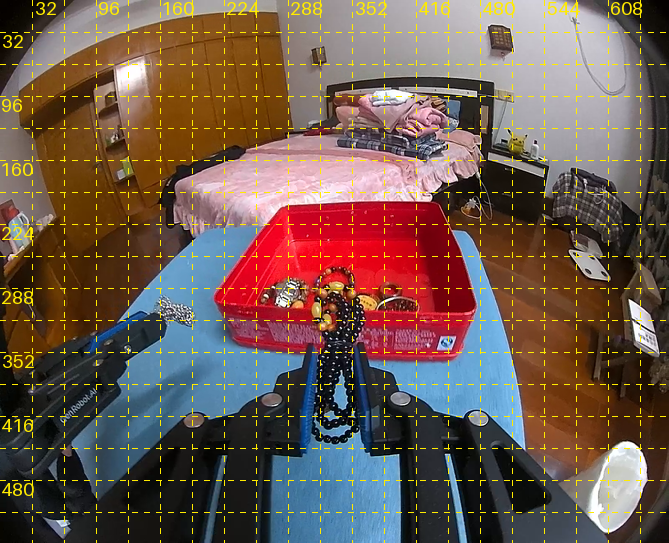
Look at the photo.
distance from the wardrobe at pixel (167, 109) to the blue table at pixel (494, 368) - 3.36 m
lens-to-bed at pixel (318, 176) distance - 0.91 m
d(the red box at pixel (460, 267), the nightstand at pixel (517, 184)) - 1.75 m
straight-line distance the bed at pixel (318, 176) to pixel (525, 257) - 1.18 m
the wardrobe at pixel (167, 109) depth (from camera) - 1.92 m
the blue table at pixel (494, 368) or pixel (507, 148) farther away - Pixel (507, 148)
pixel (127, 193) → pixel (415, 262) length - 3.32 m
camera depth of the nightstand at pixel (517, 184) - 1.36 m
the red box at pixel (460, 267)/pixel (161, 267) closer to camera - The red box at pixel (460, 267)
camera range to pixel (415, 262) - 0.35 m
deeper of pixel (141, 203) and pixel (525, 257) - Pixel (141, 203)
